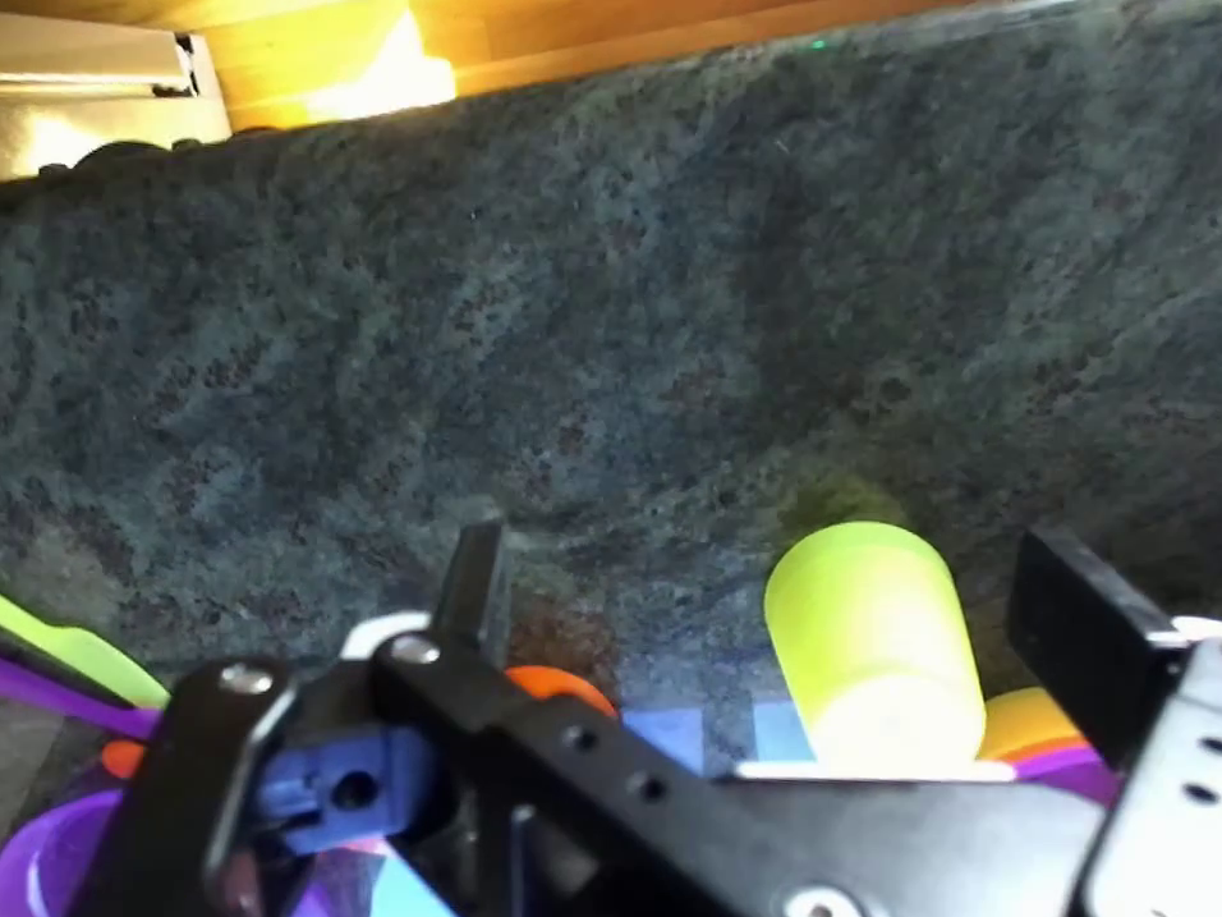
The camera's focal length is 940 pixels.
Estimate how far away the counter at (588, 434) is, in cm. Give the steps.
True size ~ 25.5 cm
Endpoints: (539, 87), (626, 701)
Size in the image = sqrt((626 - 539)**2 + (701 - 87)**2) = 620 px
Distance from the camera = focal length * true size / size in the image = 940 * 25.5 / 620 = 38.7 cm
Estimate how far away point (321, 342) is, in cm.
36.9
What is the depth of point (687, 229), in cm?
33.7
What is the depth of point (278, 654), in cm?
42.8
